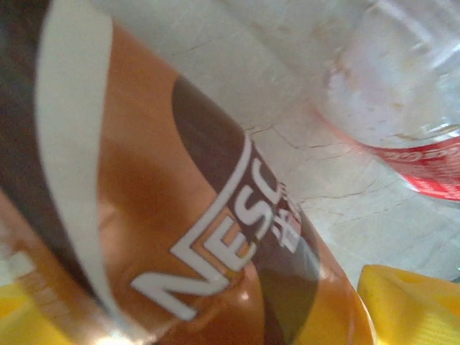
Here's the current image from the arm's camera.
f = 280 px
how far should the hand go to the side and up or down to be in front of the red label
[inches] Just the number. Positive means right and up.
+2.2, +1.6

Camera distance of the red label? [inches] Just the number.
3.0

